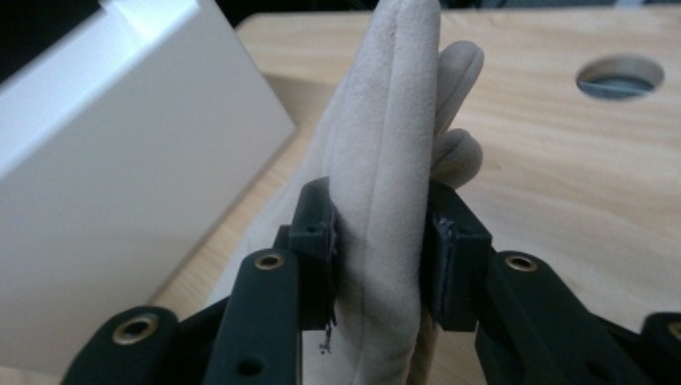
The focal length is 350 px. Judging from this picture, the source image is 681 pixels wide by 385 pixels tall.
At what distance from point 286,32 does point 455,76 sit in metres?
0.465

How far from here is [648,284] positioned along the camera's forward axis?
172 millimetres

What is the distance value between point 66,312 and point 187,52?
20.5cm

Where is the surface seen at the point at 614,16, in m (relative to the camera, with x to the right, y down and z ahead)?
(0.226, -0.145, 0.286)

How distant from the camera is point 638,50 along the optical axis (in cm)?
25.7

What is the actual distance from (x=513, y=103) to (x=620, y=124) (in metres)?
0.071

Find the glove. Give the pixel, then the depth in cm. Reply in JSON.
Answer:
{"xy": [383, 199], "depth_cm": 7.9}

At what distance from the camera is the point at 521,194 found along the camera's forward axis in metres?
0.225

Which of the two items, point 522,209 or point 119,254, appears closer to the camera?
point 522,209

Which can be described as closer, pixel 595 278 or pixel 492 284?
pixel 492 284

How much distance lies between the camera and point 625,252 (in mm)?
184

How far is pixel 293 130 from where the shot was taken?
1.145ft

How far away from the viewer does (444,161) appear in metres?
0.102

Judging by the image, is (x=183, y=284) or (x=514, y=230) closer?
(x=514, y=230)

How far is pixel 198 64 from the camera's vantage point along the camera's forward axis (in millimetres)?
260

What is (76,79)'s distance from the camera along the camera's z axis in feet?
1.235

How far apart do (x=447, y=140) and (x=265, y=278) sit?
67mm

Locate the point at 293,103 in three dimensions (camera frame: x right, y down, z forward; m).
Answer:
(-0.052, -0.099, 0.391)
